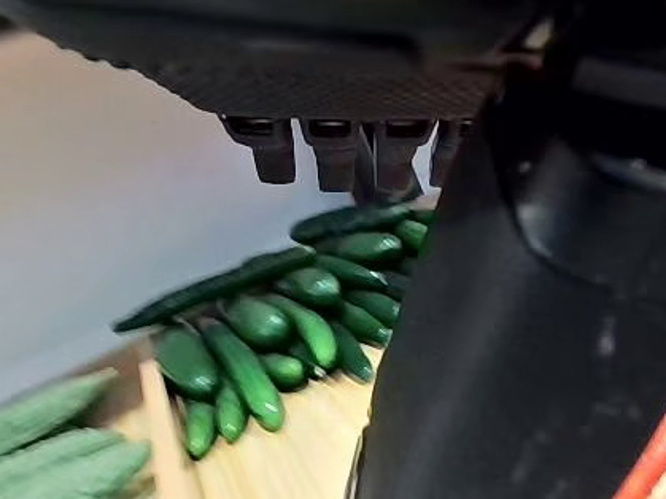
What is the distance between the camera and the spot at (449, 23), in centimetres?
Roughly 5 cm.
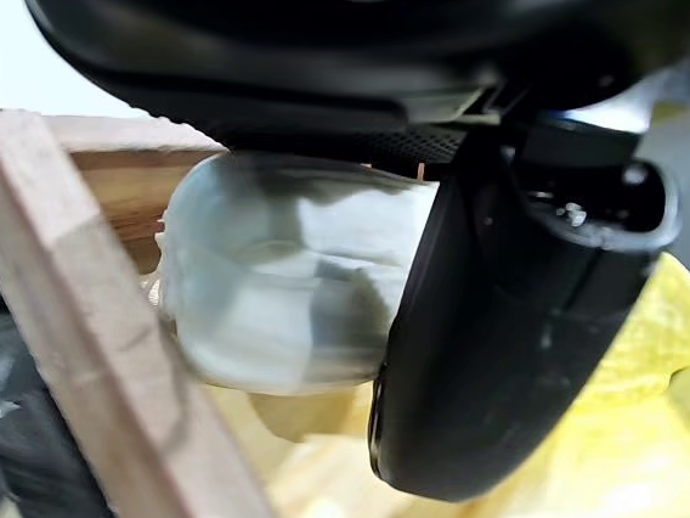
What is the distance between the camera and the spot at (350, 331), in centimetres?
Roughly 8 cm.
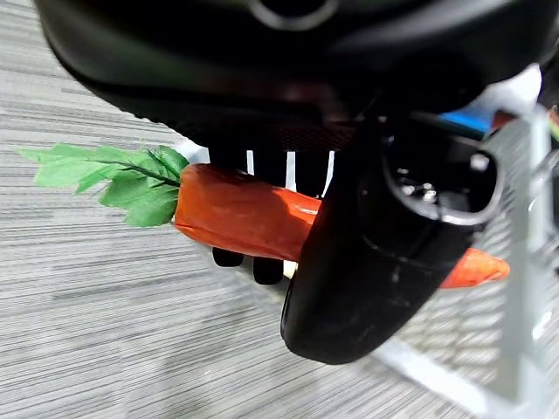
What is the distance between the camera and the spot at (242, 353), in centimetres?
Roughly 66 cm.
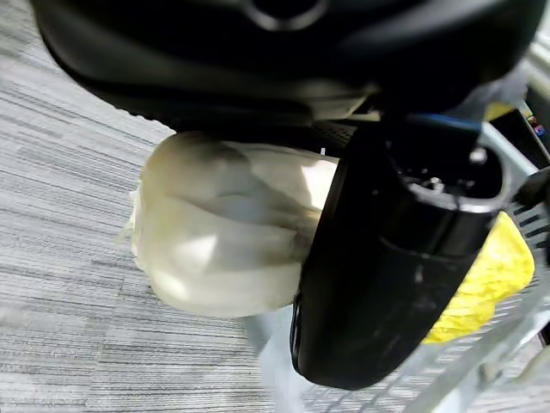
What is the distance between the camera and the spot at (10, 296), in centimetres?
Roughly 50 cm.
